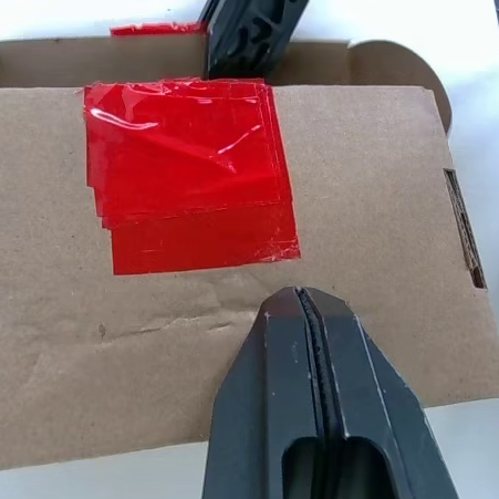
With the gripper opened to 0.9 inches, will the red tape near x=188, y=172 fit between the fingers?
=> no
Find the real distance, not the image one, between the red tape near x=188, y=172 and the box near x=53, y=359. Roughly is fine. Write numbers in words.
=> two inches
